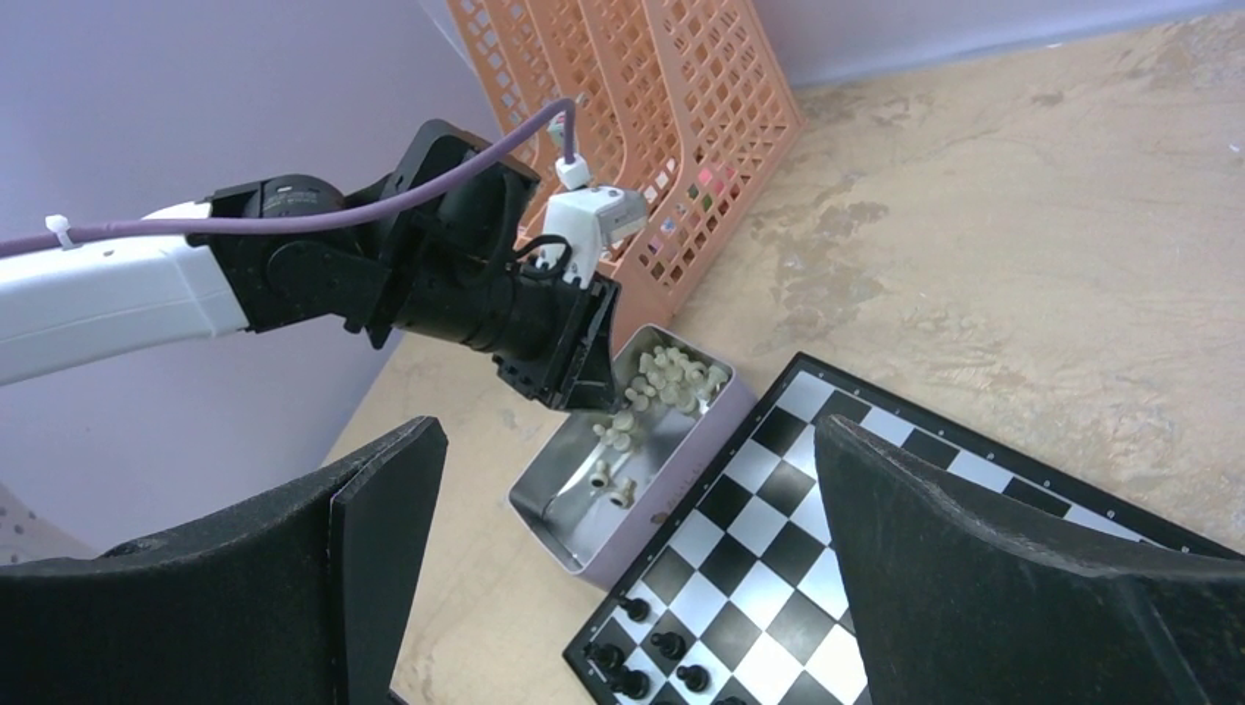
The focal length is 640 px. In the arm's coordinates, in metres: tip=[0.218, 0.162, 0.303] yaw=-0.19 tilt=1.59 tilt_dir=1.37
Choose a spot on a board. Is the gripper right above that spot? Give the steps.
Board: pixel (733, 576)
Going straight down, the gripper lands at: (918, 688)
Error right in the picture ~ -0.094 m
Error up in the picture ~ 0.076 m
Picture right, in the arm's axes = (cos(yaw), sin(yaw)) = (cos(-0.19), sin(-0.19)) = (0.982, -0.189)
Picture up, in the arm's axes = (-sin(yaw), cos(yaw)) = (0.189, 0.982)
Move = error right * picture right + error up * picture up = -0.094 * (0.982, -0.189) + 0.076 * (0.189, 0.982) = (-0.078, 0.092) m
New position = tip + move = (0.218, 0.162) + (-0.078, 0.092) = (0.140, 0.254) m
Distance to move = sqrt((-0.078)**2 + 0.092**2) = 0.121 m
Lined up (within 0.02 m)? 0.121 >= 0.02, so no
